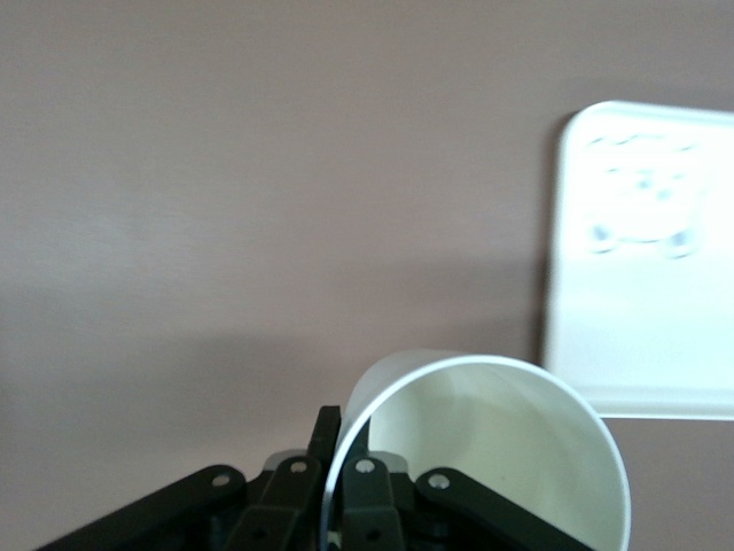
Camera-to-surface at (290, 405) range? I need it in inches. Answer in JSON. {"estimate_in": 11.9}
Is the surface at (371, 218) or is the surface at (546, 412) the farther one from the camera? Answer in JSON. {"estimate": "surface at (371, 218)"}
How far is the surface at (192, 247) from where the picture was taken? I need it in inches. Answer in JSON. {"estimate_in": 11.5}
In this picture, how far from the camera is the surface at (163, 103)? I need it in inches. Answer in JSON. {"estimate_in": 11.3}
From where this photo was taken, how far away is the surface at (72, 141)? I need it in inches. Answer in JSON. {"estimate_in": 11.1}
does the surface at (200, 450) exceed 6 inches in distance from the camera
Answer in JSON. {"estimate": true}
